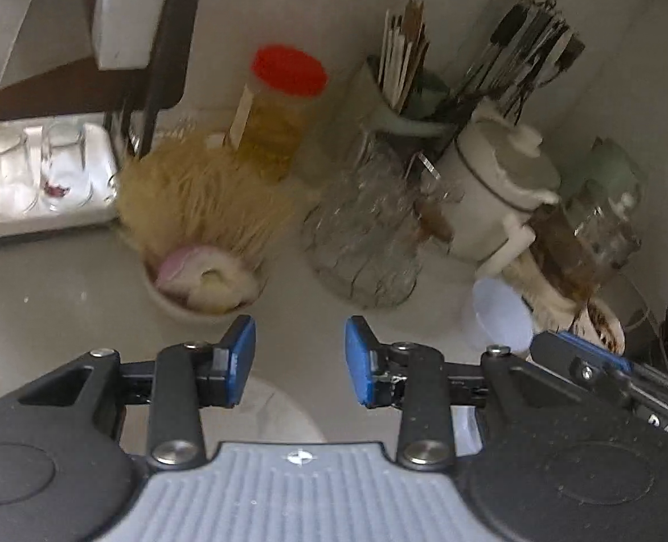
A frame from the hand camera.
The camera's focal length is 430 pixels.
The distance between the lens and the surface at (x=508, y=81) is 632 mm.
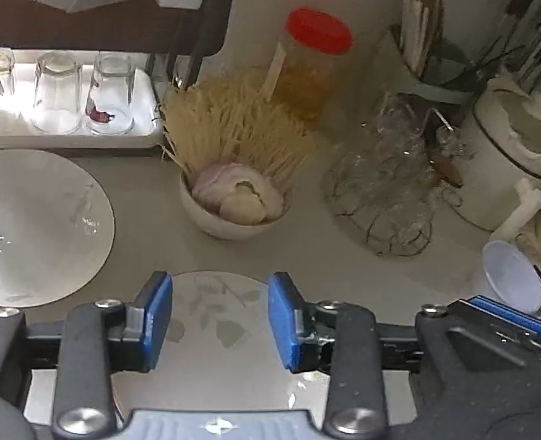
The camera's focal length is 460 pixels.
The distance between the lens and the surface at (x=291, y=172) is 482 mm.
